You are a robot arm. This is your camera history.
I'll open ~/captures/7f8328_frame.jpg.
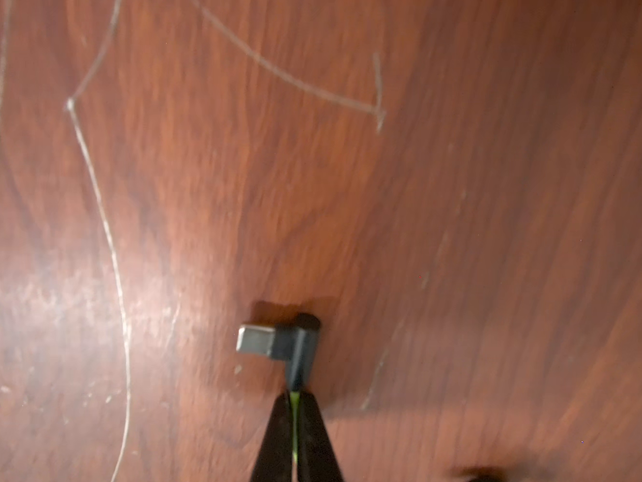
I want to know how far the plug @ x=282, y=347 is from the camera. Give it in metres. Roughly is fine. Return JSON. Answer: {"estimate_m": 0.09}
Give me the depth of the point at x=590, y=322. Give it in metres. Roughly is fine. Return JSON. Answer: {"estimate_m": 0.10}
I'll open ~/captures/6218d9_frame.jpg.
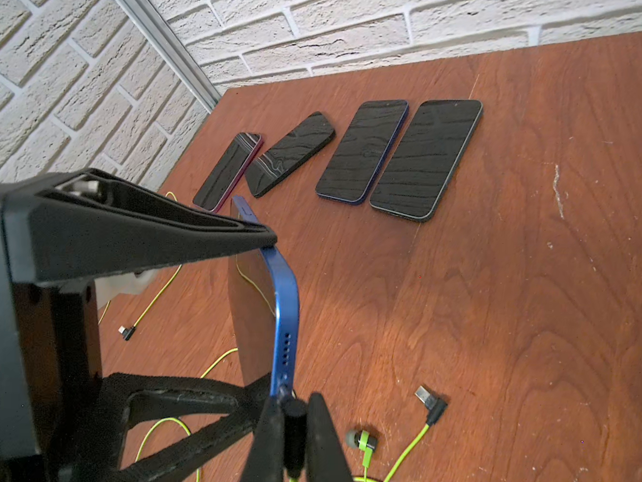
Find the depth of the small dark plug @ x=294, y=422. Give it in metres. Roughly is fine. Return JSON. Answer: {"estimate_m": 0.08}
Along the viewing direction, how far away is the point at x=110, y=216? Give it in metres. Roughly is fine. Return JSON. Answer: {"estimate_m": 0.09}
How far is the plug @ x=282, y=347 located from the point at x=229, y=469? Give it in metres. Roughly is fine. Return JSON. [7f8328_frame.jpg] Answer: {"estimate_m": 0.05}
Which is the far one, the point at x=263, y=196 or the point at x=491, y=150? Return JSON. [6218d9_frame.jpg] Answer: {"estimate": "point at x=263, y=196"}
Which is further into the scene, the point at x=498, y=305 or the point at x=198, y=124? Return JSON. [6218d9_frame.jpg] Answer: {"estimate": "point at x=198, y=124"}
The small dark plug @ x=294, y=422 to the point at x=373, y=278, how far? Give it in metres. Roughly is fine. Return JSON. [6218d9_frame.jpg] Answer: {"estimate_m": 0.25}
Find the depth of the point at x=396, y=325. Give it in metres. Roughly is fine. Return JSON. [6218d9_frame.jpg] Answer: {"estimate_m": 0.29}
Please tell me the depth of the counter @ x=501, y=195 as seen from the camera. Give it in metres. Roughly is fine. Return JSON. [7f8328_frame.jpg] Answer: {"estimate_m": 0.08}
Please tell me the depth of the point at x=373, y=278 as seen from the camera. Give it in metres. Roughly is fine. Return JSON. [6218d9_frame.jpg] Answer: {"estimate_m": 0.32}
